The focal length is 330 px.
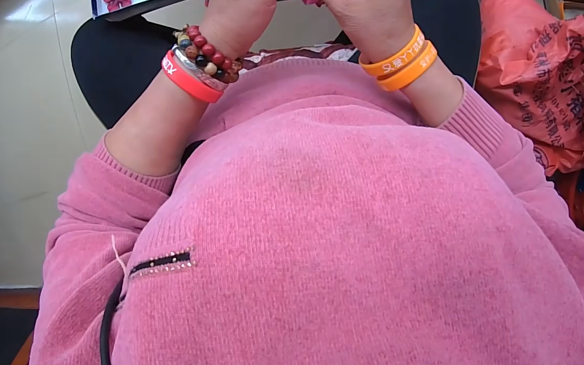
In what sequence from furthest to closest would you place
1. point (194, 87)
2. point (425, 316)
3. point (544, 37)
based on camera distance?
point (544, 37) > point (194, 87) > point (425, 316)

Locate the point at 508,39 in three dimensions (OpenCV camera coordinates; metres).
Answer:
(0.470, -0.307, 0.535)

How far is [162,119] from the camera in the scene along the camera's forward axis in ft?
0.81

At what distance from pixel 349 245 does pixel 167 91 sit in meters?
0.19

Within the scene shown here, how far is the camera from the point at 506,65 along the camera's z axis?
0.53m

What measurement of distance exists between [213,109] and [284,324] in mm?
234

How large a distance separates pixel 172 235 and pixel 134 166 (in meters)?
0.14

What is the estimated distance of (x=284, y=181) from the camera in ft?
0.51

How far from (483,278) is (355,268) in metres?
0.06

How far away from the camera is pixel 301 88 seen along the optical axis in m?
0.29

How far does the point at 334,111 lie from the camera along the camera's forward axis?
0.21 metres

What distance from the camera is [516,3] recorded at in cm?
55.6

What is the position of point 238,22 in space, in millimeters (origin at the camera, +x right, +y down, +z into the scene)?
(-40, -120, 219)

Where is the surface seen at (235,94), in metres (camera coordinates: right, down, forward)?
(-0.055, -0.086, 0.304)

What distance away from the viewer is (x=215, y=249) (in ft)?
0.45

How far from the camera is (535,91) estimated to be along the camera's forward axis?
542 millimetres

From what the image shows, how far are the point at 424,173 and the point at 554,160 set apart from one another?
0.73 m

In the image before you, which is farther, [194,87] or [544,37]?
[544,37]

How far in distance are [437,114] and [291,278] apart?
0.20 meters

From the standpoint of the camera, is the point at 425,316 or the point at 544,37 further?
the point at 544,37

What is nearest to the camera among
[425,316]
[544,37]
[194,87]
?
[425,316]

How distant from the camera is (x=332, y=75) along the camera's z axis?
0.30 meters

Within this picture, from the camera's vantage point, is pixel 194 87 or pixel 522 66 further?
pixel 522 66
